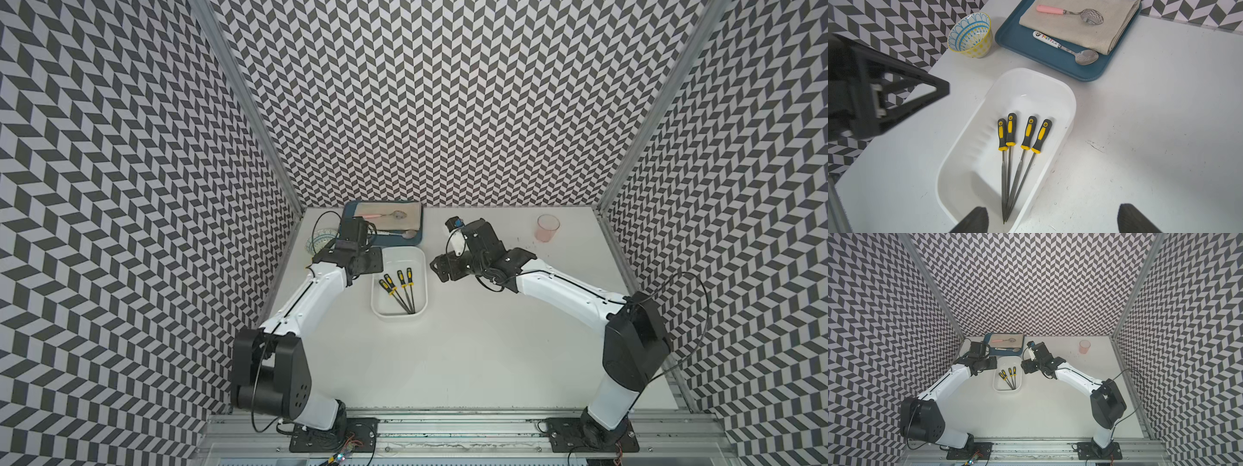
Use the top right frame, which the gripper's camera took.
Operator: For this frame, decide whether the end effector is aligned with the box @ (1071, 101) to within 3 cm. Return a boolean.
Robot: false
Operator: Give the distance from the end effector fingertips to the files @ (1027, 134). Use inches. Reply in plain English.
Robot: The distance from the fingertips to the files @ (1027, 134) is 8 in.
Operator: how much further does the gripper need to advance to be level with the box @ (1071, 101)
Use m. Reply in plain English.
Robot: Only counting the approach direction, the box @ (1071, 101) is forward of the fingertip plane by 0.17 m.
